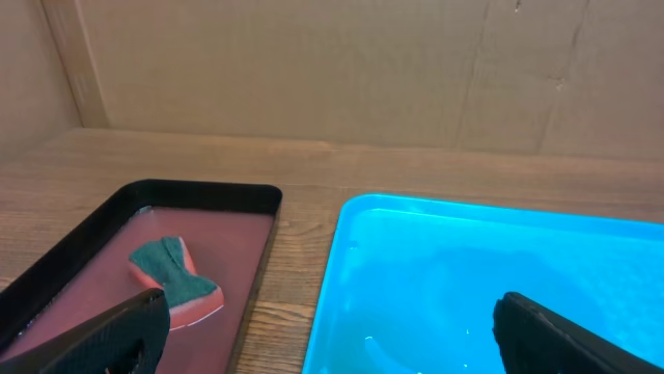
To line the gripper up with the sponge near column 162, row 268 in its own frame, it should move 14.8 cm to the left and 11.9 cm down.
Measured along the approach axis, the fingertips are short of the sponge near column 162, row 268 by 15.9 cm.
